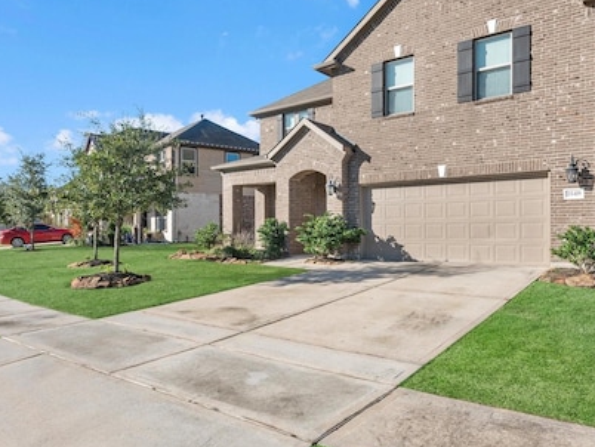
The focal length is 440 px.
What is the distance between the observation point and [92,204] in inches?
439

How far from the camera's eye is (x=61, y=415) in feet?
13.0

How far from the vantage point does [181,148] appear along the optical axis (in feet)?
94.9

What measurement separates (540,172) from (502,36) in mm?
3672

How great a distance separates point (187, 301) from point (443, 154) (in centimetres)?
771

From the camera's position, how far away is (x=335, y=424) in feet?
11.6

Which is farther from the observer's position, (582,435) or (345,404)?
(345,404)

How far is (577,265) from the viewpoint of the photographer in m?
8.88

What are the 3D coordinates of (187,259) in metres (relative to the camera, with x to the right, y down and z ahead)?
(-3.94, 1.31, 16.12)

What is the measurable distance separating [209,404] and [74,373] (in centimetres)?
192

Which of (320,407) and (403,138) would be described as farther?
(403,138)

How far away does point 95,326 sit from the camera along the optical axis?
7.08m

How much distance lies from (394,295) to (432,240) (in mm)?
4732

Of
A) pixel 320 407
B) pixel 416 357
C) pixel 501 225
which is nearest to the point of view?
pixel 320 407

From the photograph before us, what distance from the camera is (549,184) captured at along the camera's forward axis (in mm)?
10299

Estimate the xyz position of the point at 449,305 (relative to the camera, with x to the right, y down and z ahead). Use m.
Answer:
(2.51, 1.36, 7.21)

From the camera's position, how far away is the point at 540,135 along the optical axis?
34.2ft

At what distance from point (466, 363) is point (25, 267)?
54.0 feet

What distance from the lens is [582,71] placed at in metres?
9.85

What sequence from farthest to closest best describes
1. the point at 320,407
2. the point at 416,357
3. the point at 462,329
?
the point at 462,329 > the point at 416,357 > the point at 320,407

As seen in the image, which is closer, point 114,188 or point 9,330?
point 9,330

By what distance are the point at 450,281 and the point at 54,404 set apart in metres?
7.39

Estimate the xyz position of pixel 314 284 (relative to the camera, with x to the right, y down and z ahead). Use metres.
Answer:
(0.40, 1.38, 9.89)
